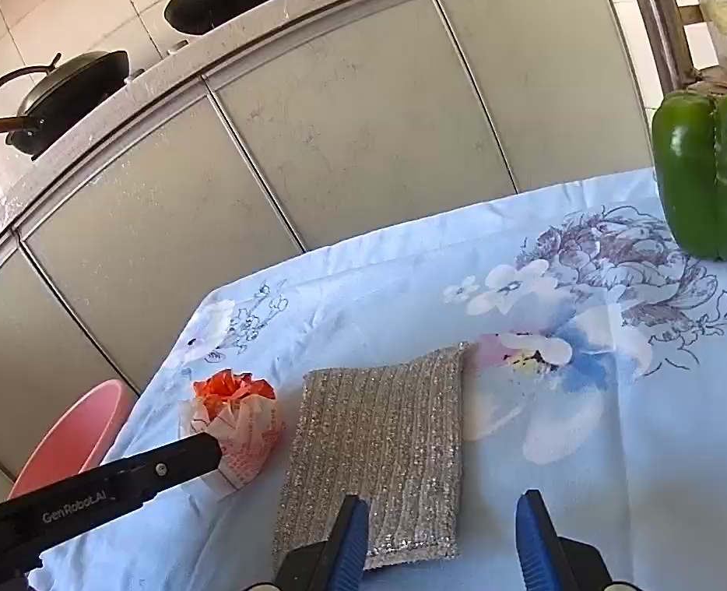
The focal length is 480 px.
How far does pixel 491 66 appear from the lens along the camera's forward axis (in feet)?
2.523

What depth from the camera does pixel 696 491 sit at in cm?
11.7

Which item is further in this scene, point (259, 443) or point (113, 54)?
point (113, 54)

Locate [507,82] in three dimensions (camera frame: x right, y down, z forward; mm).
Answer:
(241, -399, 787)

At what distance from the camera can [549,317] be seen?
0.227 m

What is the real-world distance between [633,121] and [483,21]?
1.332 feet

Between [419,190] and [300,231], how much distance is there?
0.215 meters

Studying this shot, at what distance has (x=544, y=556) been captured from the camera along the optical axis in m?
0.078

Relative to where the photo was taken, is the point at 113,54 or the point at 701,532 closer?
the point at 701,532

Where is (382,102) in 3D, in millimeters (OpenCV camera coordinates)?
(21, -322, 753)

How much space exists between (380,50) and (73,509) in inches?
30.06

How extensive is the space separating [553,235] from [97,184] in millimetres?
690

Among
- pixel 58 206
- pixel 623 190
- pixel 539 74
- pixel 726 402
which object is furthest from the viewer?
pixel 539 74

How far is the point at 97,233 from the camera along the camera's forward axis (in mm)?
697

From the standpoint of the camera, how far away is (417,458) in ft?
0.621

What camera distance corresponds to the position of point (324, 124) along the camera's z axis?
0.744 meters

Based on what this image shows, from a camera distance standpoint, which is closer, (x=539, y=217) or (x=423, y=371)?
(x=423, y=371)

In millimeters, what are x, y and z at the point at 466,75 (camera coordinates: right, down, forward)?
(163, -392, 768)

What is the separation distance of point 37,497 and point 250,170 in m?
0.673

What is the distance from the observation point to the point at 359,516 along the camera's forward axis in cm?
10.7

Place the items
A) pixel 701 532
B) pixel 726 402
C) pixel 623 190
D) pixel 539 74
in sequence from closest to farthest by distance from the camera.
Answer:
pixel 701 532, pixel 726 402, pixel 623 190, pixel 539 74

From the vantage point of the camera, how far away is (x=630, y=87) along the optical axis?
845 mm
